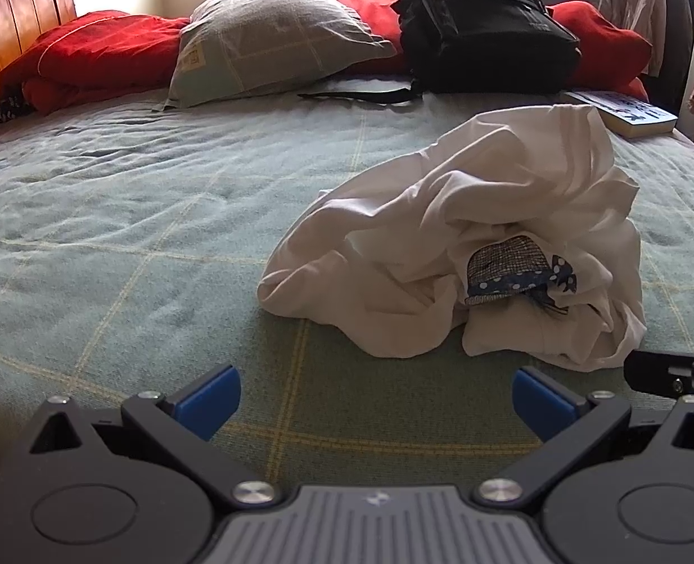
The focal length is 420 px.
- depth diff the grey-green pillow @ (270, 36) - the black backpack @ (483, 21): 0.095 metres
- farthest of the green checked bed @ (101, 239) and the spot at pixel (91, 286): The green checked bed @ (101, 239)
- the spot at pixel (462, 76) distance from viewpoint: 0.672 metres
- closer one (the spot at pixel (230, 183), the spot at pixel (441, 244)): The spot at pixel (441, 244)
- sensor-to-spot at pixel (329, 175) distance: 0.446 metres
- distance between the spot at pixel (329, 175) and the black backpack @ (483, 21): 0.454 metres
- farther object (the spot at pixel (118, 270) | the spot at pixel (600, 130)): The spot at pixel (118, 270)
